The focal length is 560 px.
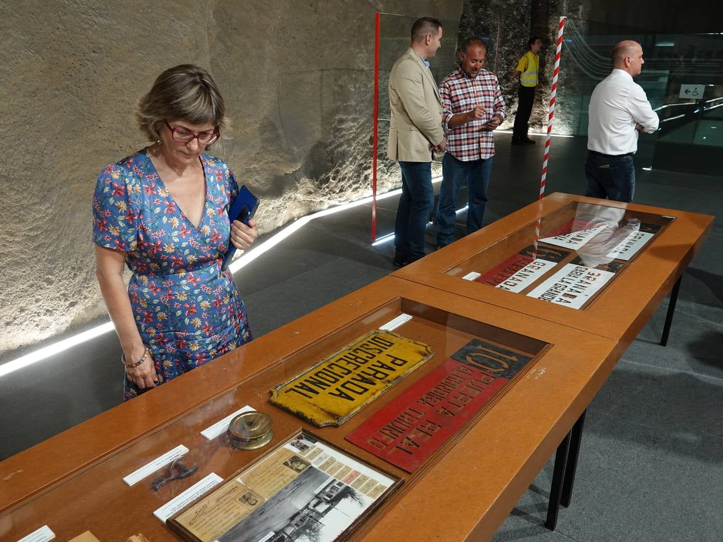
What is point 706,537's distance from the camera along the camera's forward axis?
6.43ft

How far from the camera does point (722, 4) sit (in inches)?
271

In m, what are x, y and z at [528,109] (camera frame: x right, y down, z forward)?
(2.39, -2.31, 8.01)

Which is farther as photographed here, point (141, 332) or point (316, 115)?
point (316, 115)

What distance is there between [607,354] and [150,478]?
1202 millimetres

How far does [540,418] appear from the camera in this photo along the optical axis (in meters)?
1.29

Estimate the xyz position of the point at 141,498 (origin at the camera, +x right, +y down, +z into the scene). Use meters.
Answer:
(-0.42, 0.44, 1.08)

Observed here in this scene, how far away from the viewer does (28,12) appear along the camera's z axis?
2.82m

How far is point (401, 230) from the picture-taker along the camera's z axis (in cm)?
435

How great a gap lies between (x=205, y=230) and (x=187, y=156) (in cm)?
22

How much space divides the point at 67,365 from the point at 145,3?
212cm

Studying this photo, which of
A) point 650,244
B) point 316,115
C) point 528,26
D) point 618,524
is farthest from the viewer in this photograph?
point 528,26

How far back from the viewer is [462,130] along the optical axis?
428 cm

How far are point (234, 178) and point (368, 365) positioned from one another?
2.62ft

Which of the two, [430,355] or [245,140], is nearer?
[430,355]

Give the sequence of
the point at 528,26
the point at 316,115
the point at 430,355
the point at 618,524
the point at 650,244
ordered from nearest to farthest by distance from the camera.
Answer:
the point at 430,355 < the point at 618,524 < the point at 650,244 < the point at 316,115 < the point at 528,26

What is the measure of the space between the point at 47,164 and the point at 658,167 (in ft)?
22.3

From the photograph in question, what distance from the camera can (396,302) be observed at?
1909 mm

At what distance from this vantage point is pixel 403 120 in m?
4.01

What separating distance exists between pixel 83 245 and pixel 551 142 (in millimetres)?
4356

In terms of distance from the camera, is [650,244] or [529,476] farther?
[650,244]

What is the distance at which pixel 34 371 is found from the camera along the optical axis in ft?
9.85

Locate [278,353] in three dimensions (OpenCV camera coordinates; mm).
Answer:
(-229, 227, 1544)
